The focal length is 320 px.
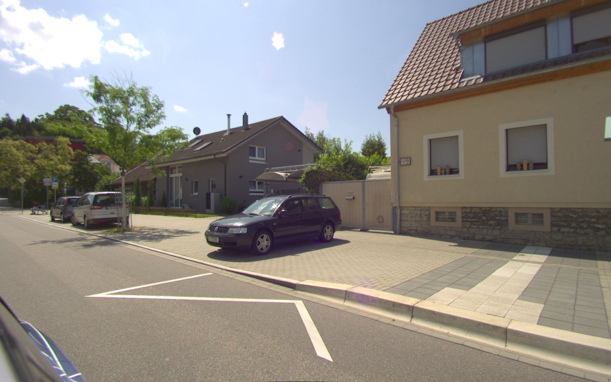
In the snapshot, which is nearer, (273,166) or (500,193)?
(500,193)

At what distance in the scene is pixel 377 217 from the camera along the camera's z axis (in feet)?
41.7

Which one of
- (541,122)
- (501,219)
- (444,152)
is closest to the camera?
(541,122)

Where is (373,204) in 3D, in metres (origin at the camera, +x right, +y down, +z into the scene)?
(2.94, 0.57, 12.80)

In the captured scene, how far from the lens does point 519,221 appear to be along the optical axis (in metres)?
9.63

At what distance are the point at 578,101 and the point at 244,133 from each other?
2440 centimetres

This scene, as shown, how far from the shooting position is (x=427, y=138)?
37.0ft

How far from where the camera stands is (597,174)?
327 inches

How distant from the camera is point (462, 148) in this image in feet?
34.6

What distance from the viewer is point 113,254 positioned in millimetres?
9264

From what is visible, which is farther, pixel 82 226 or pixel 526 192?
pixel 82 226

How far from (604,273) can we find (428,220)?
5.09 meters

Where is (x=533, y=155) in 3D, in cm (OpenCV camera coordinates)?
(693, -99, 944)

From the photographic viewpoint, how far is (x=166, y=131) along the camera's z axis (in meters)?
15.2

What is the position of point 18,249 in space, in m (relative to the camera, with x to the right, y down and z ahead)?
(-8.75, 1.81, 9.86)

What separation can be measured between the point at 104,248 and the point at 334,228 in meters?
7.43

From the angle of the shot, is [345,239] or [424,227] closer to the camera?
[424,227]

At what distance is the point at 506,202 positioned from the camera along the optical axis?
9.68 m

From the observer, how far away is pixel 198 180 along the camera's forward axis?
2728 cm

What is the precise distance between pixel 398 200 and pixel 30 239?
1437 centimetres

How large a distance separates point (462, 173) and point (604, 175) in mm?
3408

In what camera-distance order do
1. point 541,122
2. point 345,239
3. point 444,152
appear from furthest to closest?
point 345,239
point 444,152
point 541,122

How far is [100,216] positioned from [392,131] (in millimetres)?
13440
